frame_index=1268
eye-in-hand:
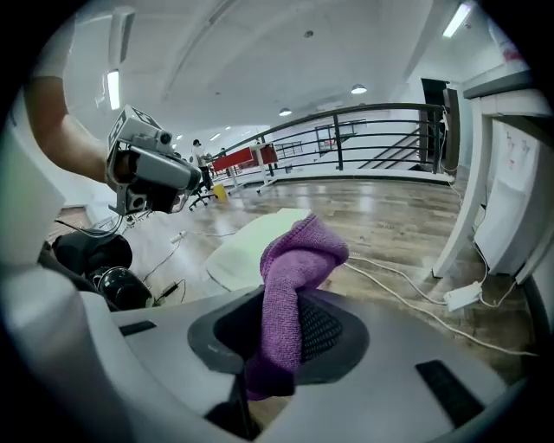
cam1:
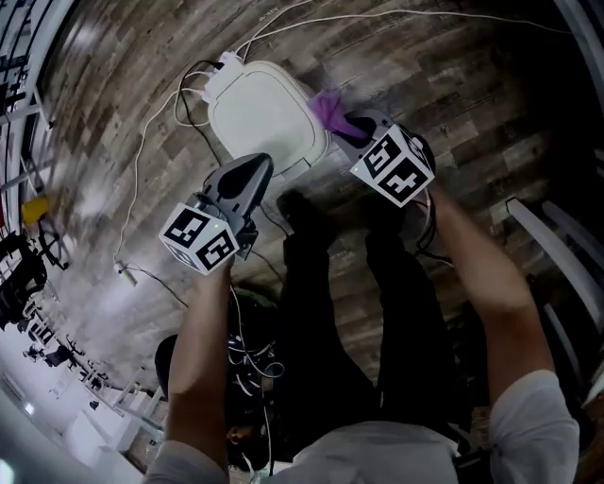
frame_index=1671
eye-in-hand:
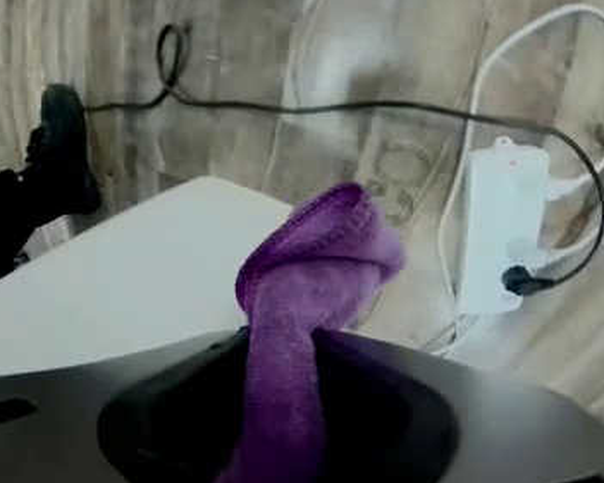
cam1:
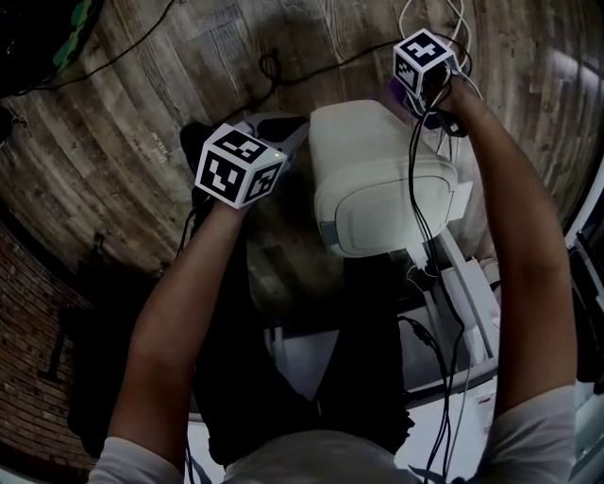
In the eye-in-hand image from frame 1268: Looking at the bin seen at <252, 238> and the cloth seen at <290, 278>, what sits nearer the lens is the cloth.
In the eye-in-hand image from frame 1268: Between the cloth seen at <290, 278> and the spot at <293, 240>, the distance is 1.2 inches.
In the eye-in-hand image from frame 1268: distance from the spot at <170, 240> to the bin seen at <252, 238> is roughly 67.0 inches
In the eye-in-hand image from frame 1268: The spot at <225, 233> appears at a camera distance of 48.5 inches.
